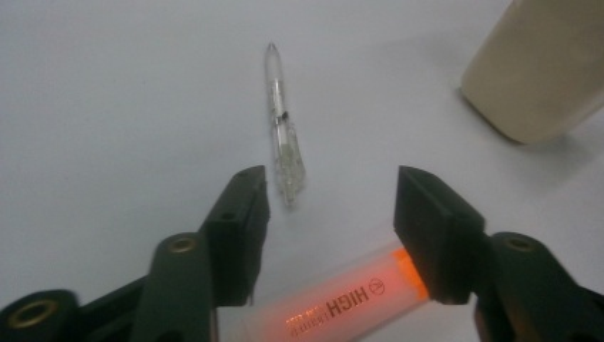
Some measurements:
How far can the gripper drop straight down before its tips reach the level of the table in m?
0.055 metres

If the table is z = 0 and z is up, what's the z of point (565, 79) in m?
0.060 metres

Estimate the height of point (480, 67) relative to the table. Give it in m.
0.033 metres

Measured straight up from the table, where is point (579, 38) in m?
0.080 metres

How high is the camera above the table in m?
0.148 metres

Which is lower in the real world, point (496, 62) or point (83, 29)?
Point (83, 29)

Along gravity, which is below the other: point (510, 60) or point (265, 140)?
Point (265, 140)

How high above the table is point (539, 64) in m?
0.058 metres

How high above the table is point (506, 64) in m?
0.046 metres

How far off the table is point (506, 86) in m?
0.035 metres

